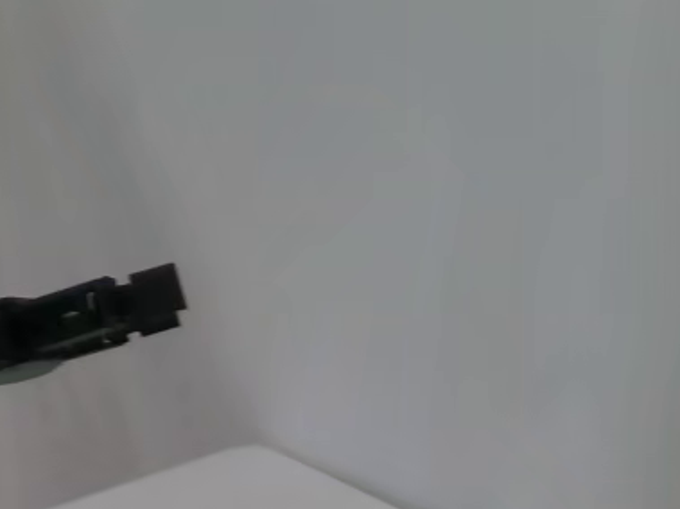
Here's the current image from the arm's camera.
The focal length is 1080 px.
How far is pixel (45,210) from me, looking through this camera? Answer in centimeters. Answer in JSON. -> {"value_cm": 108.2}
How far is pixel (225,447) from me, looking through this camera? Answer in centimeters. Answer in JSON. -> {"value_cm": 92.5}
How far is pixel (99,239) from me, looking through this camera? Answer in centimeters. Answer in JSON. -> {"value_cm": 101.1}
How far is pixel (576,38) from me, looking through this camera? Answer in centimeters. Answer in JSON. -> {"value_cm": 57.7}
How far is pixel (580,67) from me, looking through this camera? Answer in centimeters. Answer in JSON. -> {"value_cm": 57.9}
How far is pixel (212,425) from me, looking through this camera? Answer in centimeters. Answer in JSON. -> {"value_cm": 93.2}
